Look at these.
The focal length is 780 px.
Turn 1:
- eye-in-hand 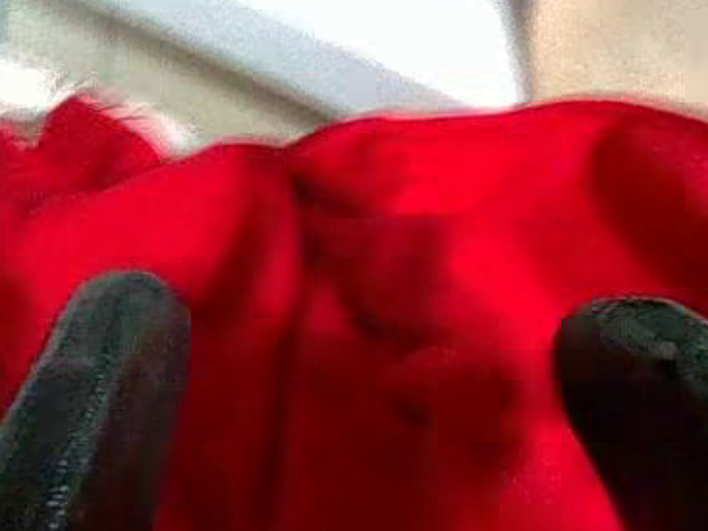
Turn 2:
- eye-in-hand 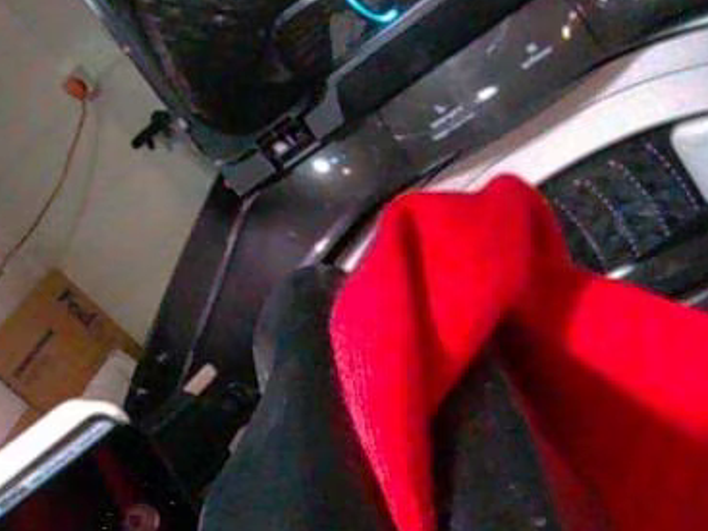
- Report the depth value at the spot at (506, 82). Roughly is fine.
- 59 cm
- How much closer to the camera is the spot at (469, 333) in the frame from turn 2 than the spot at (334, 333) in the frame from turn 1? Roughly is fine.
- 9 cm
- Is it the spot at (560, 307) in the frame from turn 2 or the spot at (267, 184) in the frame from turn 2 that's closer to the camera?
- the spot at (560, 307) in the frame from turn 2
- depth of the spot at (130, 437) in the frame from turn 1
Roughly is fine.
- 7 cm
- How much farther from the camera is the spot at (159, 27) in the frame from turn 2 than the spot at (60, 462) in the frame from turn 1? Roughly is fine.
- 64 cm
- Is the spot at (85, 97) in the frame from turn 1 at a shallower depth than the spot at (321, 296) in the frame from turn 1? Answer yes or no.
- no
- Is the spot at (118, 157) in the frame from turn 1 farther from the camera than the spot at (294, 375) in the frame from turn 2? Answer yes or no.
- yes
